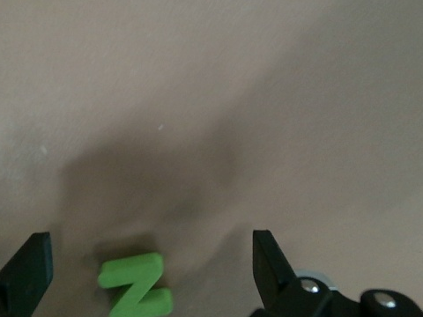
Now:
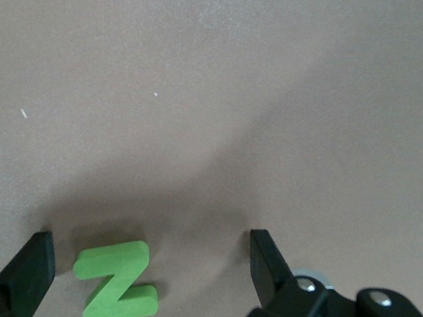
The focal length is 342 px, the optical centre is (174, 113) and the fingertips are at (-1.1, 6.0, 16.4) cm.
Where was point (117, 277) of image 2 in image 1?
[136, 284]
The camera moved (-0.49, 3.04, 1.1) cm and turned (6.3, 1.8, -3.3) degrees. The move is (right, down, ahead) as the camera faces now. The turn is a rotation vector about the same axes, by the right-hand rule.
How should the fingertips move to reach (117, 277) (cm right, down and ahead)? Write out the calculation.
Match in image 1: (136, 284)
Lens distortion: small
With the camera's turn undone = (136, 284) rotated by (-6.3, -1.8, 3.3) degrees = (111, 332)
Parallax in y = 332 − 277 = 55 px
Pixels from centre = 332 − 113 = 219 px
Depth = (focal length × move down − pixels from centre × move ahead) / parallax = (342 × 3.04 − 219 × 1.1) / 55 = (1039.68 − 240.9) / 55 = 798.78 / 55 = 14.5 cm
Right of the camera = (x − centre x) × depth / focal length = (117 − 174) × 14.5 / 342 = -2.4 cm
Down from the camera = (y − centre y) × depth / focal length = (277 − 113) × 14.5 / 342 = 7.0 cm
Offset = (right, down, depth) − fingertips = (-2.4, 7.0, 14.5) − (-1.1, 6.0, 16.4) = (-1.3, 1.0, -1.9) cm
Between the fingers? yes
